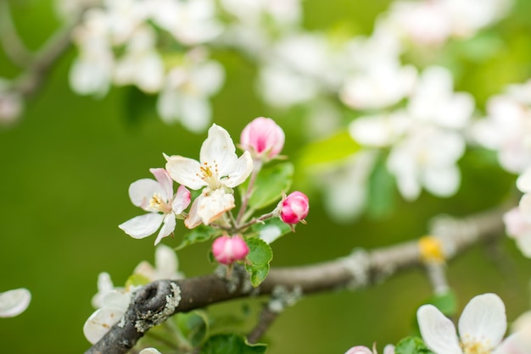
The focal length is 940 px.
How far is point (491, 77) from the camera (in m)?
0.67
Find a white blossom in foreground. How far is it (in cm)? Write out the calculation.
Pixel: (211, 176)
Opposite edges: (193, 227), (226, 131)
Span in the image = sqrt((226 - 193)^2 + (227 - 131)^2) = 102 px
Real span: about 3.8 cm
Depth = focal length * real span / span in the image = 940 * 3.8 / 102 = 35.0 cm
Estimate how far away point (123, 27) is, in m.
0.53
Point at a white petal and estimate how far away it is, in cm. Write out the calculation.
Pixel: (483, 321)
Opposite edges: (475, 342), (494, 294)
Span in the image = sqrt((494 - 475)^2 + (342 - 294)^2) = 52 px
Real span: about 2.0 cm
Depth = focal length * real span / span in the image = 940 * 2.0 / 52 = 36.2 cm
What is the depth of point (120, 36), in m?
0.53
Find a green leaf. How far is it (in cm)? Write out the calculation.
Pixel: (381, 190)
Opposite edges: (380, 217), (382, 156)
Span in the image = sqrt((382 - 380)^2 + (217 - 156)^2) = 61 px
Real span: about 3.6 cm
Depth = focal length * real span / span in the image = 940 * 3.6 / 61 = 55.5 cm
